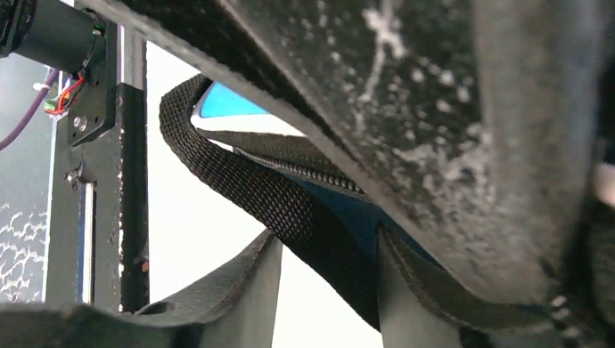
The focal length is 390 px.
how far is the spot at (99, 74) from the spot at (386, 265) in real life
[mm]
approx. 380 mm

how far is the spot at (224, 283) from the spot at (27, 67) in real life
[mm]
approx. 585 mm

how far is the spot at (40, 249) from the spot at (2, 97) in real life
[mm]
approx. 286 mm

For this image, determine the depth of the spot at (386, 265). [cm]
approx. 11.1 cm

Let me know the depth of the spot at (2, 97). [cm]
approx. 56.0 cm

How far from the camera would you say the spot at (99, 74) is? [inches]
approx. 15.4 in

